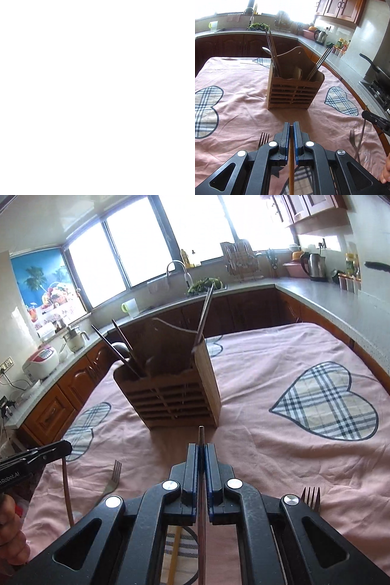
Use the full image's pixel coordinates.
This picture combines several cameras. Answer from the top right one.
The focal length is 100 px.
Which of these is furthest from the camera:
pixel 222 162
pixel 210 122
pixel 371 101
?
pixel 371 101

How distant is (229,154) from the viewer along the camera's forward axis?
0.17 metres

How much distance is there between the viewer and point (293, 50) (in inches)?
10.27

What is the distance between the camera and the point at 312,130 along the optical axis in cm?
28.8

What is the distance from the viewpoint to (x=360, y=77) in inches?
29.04

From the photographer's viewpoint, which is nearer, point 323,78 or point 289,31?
point 323,78

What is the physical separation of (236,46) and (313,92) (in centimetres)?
123.0

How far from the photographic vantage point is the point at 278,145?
72 mm

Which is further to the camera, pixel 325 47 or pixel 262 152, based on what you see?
pixel 325 47

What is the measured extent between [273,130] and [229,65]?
40.0cm

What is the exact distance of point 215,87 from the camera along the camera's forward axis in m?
0.29

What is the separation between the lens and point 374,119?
0.15 meters

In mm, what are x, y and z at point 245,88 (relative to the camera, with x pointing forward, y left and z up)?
(336, 166, 32)

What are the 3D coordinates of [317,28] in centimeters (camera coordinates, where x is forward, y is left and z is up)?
(161.5, -50.0, 135.4)

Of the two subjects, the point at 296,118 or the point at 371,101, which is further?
the point at 371,101

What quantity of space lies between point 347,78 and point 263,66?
20.16 inches

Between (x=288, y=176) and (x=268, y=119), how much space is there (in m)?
0.16

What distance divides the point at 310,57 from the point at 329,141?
2.912 ft

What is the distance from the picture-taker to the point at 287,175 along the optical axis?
6.96 inches

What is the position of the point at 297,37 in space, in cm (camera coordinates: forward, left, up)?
(121.1, -6.6, 80.8)

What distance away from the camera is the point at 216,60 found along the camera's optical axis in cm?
41.3

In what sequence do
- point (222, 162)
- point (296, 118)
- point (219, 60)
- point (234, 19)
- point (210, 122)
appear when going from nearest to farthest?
point (222, 162), point (210, 122), point (296, 118), point (219, 60), point (234, 19)

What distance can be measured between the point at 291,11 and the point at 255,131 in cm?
178.4
